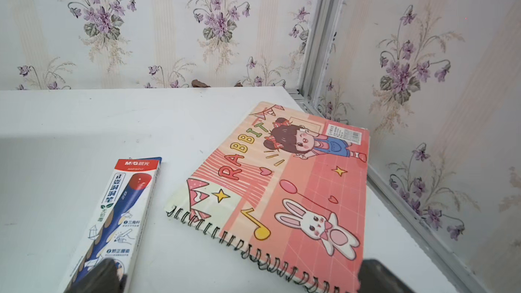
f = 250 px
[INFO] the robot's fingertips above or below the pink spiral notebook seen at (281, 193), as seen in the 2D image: below
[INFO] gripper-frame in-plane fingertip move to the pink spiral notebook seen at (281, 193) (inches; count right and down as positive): [+2.0, +3.9]
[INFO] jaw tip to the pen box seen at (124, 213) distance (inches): 7.0
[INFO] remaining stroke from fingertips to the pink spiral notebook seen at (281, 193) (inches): 6.4
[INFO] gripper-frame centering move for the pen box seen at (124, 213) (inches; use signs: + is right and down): [-4.2, +3.3]
